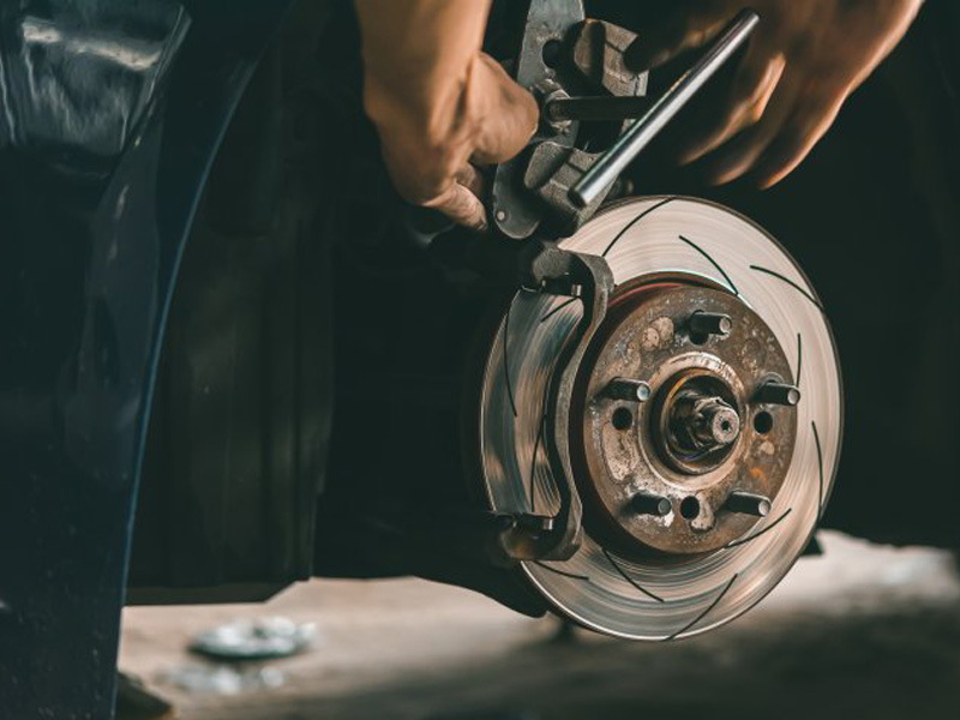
Query: What's the minimum gripper opening that fits around the slotted brake rotor? Reply in plain English.
Result: Something like 28 centimetres.
